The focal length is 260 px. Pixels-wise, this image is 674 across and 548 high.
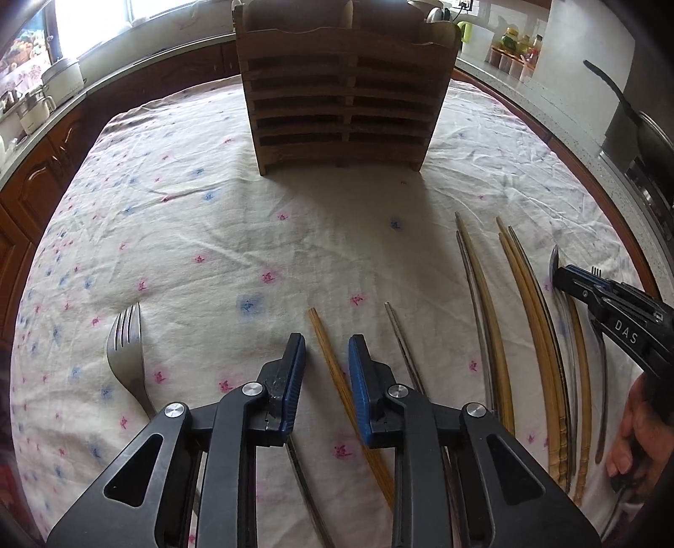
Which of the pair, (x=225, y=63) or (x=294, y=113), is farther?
(x=225, y=63)

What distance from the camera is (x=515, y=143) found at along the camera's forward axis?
0.907ft

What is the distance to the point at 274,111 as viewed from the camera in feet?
0.49

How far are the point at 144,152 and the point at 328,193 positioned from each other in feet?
0.77

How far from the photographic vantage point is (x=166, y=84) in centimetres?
75.7

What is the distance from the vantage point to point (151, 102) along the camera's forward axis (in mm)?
306

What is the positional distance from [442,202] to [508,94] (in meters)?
0.52

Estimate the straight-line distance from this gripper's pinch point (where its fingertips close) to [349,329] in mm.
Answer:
16

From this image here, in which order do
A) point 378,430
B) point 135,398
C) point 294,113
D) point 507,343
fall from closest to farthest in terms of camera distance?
1. point 378,430
2. point 135,398
3. point 507,343
4. point 294,113

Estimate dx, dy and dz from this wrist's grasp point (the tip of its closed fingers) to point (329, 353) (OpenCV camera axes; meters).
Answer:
(0.003, 0.003, -0.008)

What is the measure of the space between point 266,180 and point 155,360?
14.9 centimetres

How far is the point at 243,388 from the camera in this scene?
0.257ft

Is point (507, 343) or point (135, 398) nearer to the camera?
point (135, 398)

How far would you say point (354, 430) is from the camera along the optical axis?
0.10 m

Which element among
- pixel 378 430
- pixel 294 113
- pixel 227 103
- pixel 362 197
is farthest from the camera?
pixel 227 103

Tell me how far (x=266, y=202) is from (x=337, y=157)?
0.07m

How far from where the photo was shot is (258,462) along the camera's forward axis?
9.5cm

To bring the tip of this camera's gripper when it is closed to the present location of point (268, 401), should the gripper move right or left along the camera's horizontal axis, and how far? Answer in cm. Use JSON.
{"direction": "left", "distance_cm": 1.8}

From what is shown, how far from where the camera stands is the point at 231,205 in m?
0.17

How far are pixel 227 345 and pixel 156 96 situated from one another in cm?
129.8

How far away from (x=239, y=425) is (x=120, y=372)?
0.09m

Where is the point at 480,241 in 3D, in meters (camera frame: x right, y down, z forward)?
(0.116, -0.026, 0.167)

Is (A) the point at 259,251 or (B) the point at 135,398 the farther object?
(A) the point at 259,251

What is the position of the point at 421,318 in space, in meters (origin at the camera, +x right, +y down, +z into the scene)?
(0.054, 0.023, 0.135)

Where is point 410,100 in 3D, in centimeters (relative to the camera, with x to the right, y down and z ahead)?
(6.3, -12.7, 15.0)

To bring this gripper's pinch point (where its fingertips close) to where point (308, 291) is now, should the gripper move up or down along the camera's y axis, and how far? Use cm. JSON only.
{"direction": "up", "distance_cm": 2.7}

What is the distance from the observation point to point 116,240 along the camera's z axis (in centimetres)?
15.7
